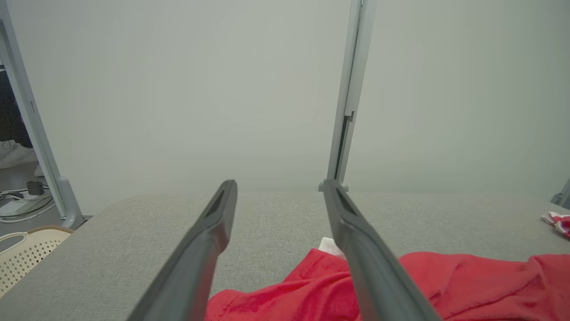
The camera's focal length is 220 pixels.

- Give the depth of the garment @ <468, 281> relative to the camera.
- The camera is 0.221 m from the garment @ <468, 281>.
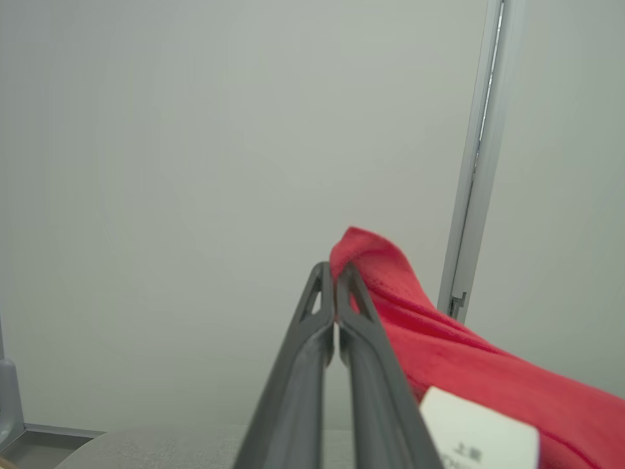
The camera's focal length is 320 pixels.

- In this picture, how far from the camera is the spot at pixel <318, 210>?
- Roughly 0.677 m from the viewpoint.
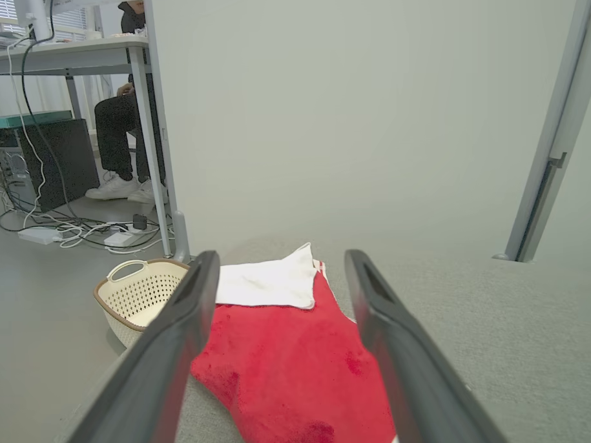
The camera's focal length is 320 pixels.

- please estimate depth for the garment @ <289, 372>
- The camera is 0.232 m from the garment @ <289, 372>.
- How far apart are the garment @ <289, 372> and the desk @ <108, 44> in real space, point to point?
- That's roughly 1.158 m.
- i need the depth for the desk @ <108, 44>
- Around 0.979 m.
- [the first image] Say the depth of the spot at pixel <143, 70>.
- I'd estimate 0.639 m.
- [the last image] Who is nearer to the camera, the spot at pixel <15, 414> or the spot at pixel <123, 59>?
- The closer one is the spot at pixel <15, 414>.
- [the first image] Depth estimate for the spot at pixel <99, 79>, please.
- Around 0.639 m.
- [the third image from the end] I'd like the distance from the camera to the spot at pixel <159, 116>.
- Depth: 0.697 m.
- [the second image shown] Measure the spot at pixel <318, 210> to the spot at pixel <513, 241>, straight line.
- Estimated: 0.429 m.
